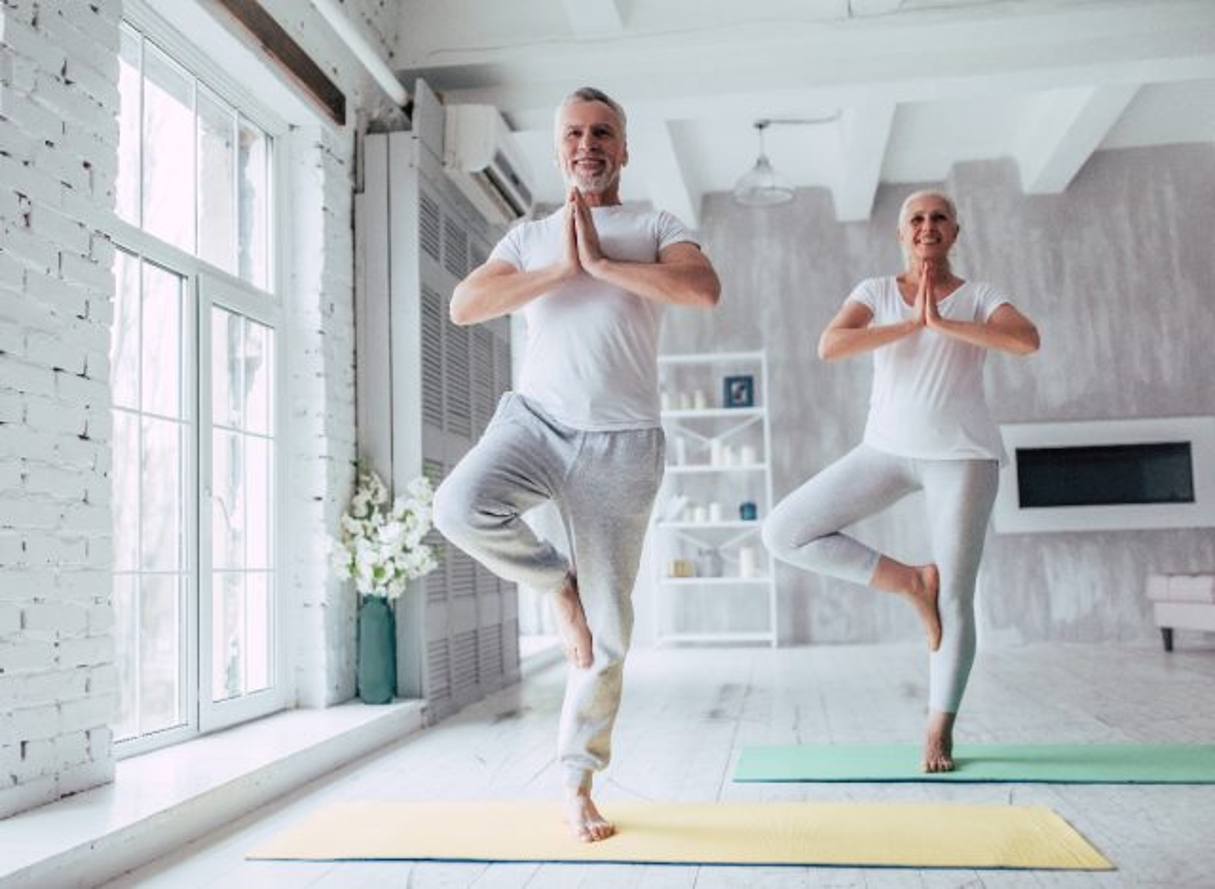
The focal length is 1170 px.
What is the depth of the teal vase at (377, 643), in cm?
421.1
